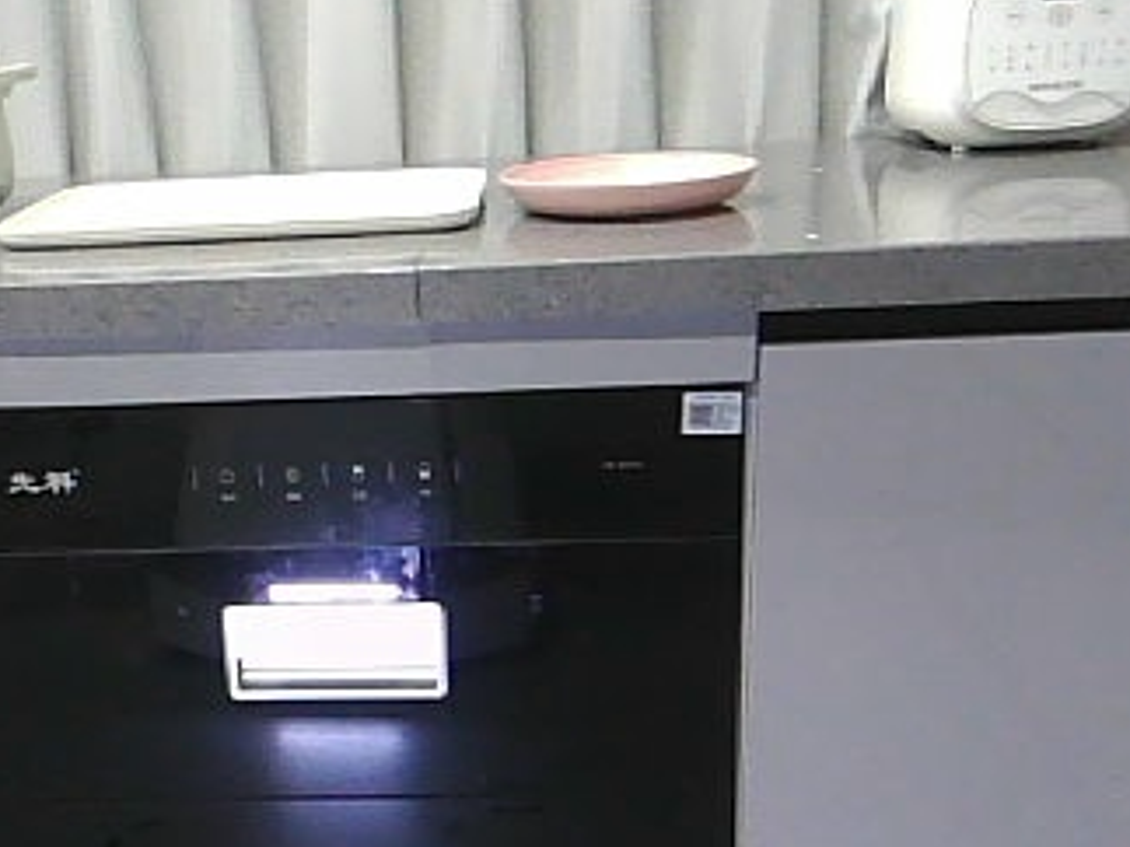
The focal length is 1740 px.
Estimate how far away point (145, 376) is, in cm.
121.8
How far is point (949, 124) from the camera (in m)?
1.519
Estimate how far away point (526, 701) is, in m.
1.288
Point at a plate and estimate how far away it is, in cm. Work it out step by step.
Position in the image: (582, 197)
Edges: (505, 183), (746, 183)
Apparent span = 746 - 505 = 241 px
Real span ≈ 18.4 cm
Distance = focal length * real span / apparent span = 1740 * 18.4 / 241 = 132.8 cm
